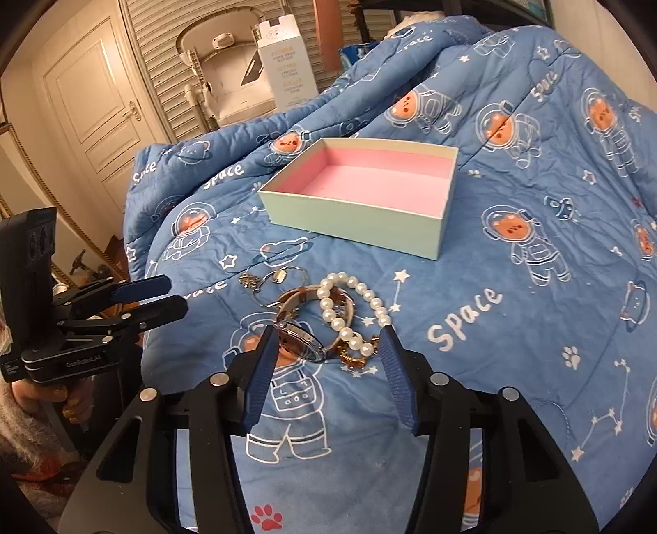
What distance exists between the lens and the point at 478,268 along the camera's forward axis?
0.649ft

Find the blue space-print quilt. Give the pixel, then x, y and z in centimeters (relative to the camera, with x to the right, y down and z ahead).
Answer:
[534, 287], at (18.2, 2.0, 16.7)

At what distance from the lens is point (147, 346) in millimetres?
209

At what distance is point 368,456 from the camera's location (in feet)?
0.40

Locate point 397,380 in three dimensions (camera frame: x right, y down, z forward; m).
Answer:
(0.026, 0.044, 0.086)

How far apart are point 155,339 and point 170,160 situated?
0.949 ft

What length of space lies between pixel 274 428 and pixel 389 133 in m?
0.40

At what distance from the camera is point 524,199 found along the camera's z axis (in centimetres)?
24.2

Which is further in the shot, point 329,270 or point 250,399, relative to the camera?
point 329,270

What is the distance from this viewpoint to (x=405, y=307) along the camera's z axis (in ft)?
0.64

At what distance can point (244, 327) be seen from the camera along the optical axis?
20.8 centimetres

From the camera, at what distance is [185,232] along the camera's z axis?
1.054 ft

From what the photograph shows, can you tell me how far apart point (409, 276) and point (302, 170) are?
0.21 m

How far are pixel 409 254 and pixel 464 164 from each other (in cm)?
19.7

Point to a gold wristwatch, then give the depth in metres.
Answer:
(302, 339), 0.164 metres

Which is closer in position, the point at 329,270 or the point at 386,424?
the point at 386,424

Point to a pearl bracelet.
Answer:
[353,305]

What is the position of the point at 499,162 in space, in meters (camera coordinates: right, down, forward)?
(0.241, -0.144, 0.273)

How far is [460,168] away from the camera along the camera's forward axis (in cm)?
30.9

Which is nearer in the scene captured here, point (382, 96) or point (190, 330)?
point (190, 330)
